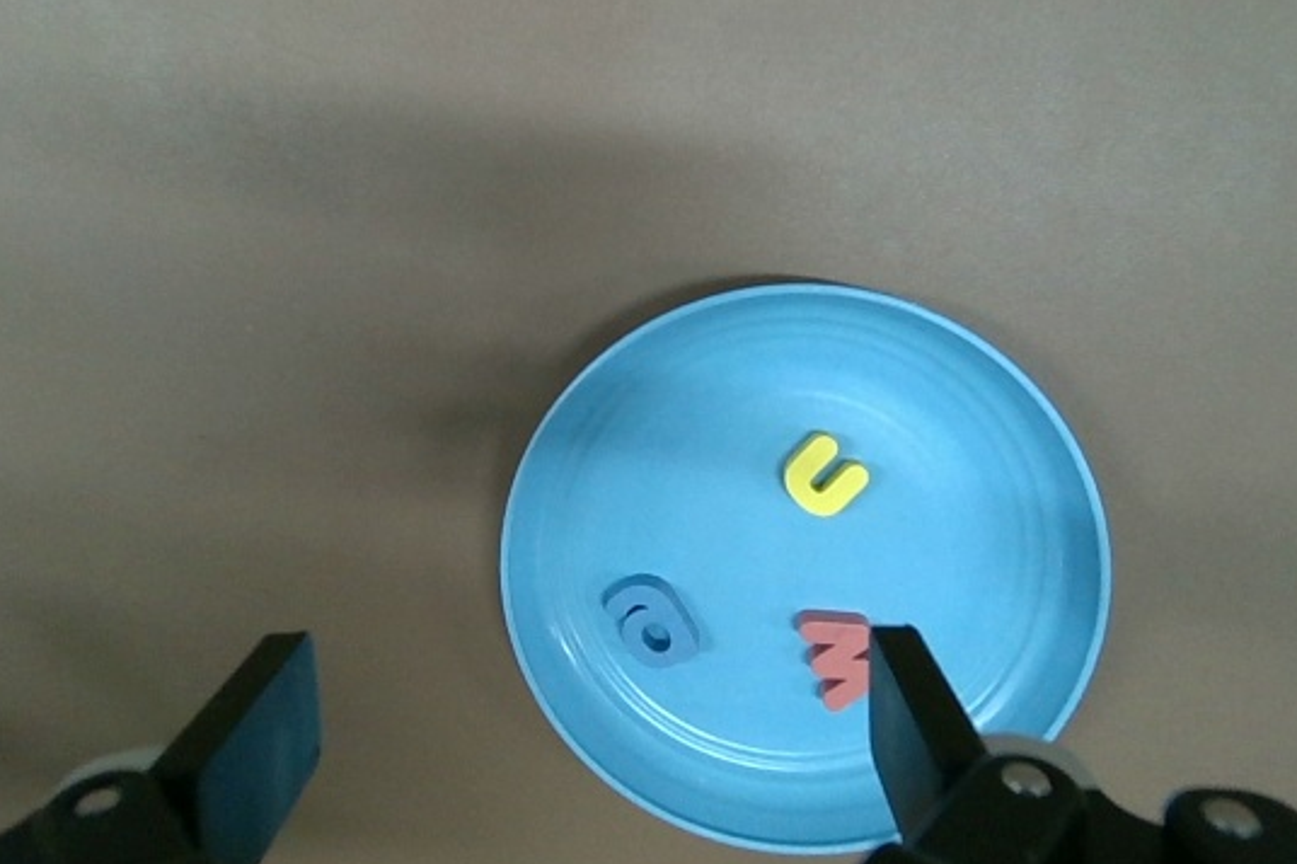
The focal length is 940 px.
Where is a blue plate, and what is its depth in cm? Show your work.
Pixel: (664, 562)
Opposite edges: (549, 719), (1048, 403)
Size in pixels = √((1048 − 549)² + (719 − 403)²) = 591 px
Real size ≈ 19.5 cm
Distance from the camera = focal length × real size ÷ size in pixels = 940 × 19.5 ÷ 591 = 31.0 cm
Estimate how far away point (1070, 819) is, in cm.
9.8
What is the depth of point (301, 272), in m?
0.331
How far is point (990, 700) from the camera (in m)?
0.317
